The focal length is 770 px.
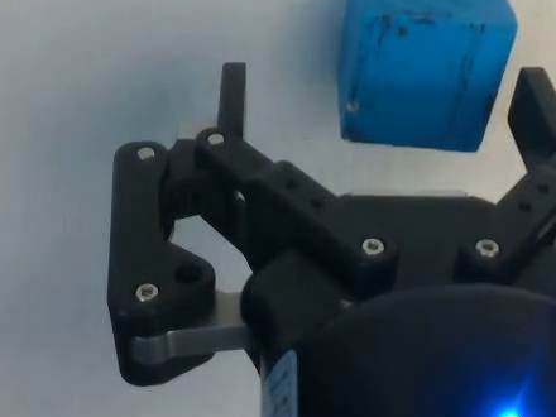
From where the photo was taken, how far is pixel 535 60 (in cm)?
30.2

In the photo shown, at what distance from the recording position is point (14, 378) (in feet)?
1.453

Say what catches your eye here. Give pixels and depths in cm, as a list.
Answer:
- blue block (421, 51): 22.7 cm

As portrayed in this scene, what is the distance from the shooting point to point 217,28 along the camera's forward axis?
29.6cm

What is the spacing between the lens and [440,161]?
0.335m

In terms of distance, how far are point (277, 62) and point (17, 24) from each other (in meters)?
0.102

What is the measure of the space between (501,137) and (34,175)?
0.205 m

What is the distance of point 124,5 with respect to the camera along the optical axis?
0.292 m

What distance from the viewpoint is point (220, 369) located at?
43.2 cm

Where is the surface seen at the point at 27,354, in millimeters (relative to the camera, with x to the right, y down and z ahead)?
(-138, 80, 428)

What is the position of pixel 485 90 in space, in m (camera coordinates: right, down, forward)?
(0.063, -0.036, 0.233)

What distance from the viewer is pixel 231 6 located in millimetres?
290

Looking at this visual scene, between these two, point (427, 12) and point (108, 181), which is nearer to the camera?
point (427, 12)

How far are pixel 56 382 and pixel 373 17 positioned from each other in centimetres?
31.2

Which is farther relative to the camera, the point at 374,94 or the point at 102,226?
the point at 102,226

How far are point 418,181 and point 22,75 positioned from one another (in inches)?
6.87

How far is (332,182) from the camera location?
0.344 meters

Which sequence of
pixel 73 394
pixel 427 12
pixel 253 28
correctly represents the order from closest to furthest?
pixel 427 12, pixel 253 28, pixel 73 394
